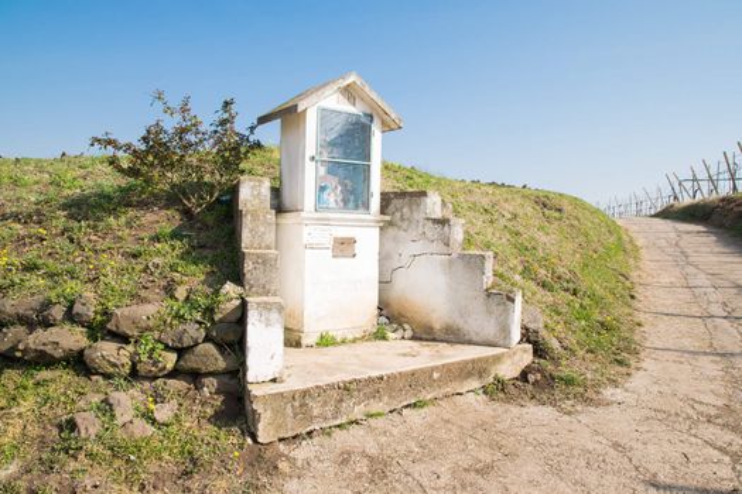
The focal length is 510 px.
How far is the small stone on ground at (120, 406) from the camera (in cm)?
422.3
